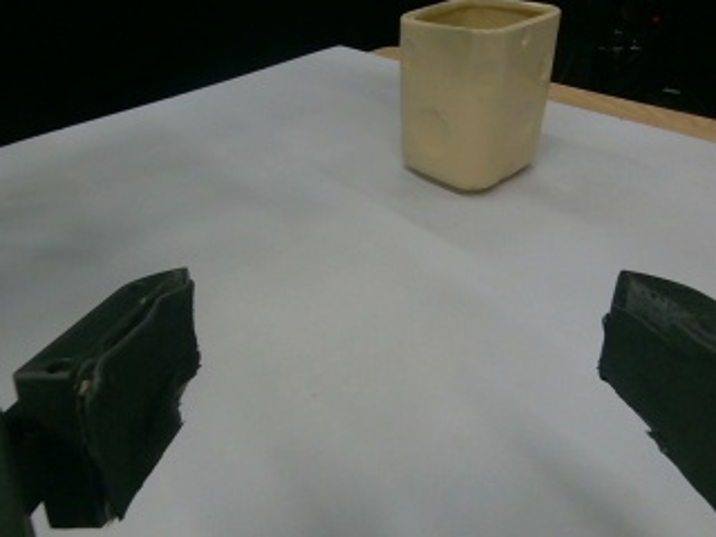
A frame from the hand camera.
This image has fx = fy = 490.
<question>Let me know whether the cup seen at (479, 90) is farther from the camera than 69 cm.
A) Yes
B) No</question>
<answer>B</answer>
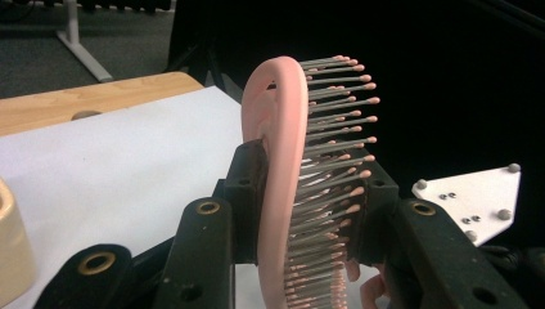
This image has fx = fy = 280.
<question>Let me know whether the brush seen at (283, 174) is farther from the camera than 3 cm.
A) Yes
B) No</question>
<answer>A</answer>
